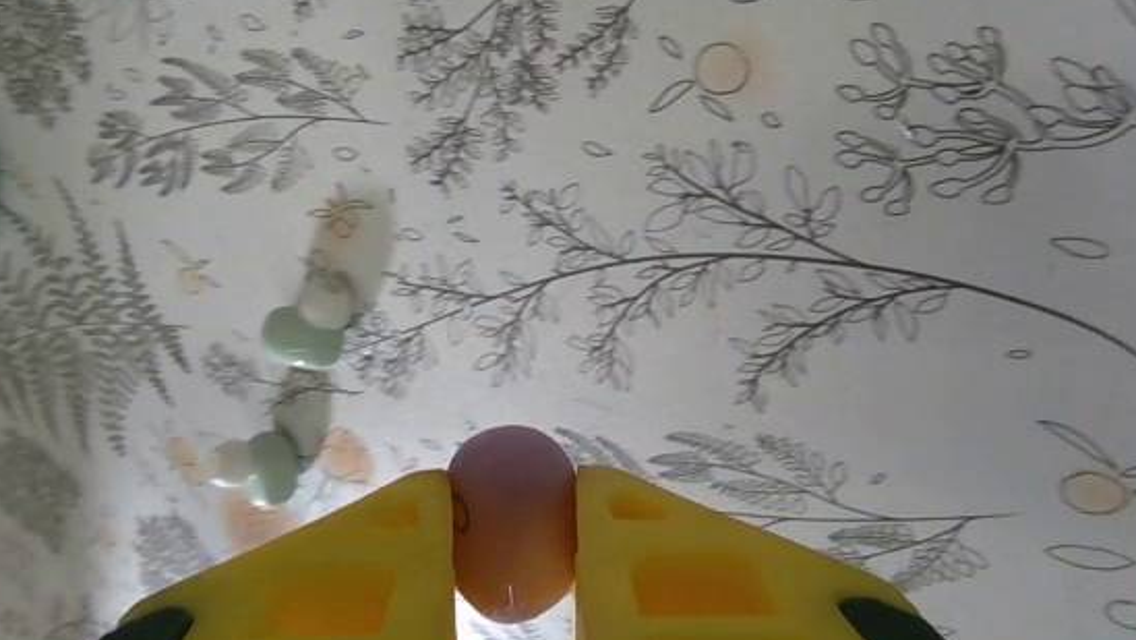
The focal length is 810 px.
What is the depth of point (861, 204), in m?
0.131
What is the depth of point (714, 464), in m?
0.160
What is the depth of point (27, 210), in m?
0.257
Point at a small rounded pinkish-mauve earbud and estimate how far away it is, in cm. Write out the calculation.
Pixel: (514, 518)
Endpoints: (510, 425), (516, 622)
Apparent size = √((516 − 510)² + (622 − 425)²) = 197 px
True size ≈ 2.1 cm
Distance from the camera = focal length × true size ÷ apparent size = 810 × 2.1 ÷ 197 = 8.6 cm
